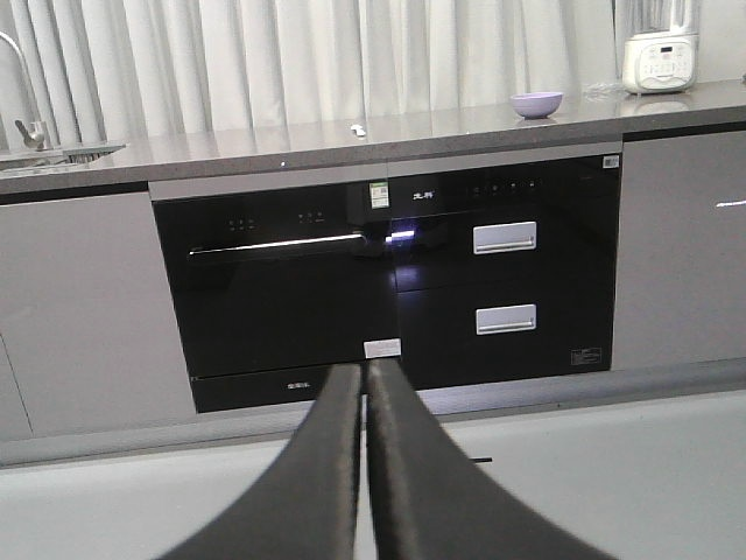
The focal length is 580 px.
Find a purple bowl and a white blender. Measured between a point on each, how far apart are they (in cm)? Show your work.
Purple bowl: pixel (532, 105), depth: about 155.9 cm
White blender: pixel (661, 47), depth: about 173.1 cm
Difference in the image plane: about 48.5 cm
Depth difference = 173.1 - 155.9 = 17.2 cm
Total distance = sqrt(difference in the image plane^2 + depth difference^2) = sqrt(48.5^2 + 17.2^2) = 51.5 cm
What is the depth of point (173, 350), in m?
1.544
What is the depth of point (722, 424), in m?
1.576
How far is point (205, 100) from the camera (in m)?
1.979
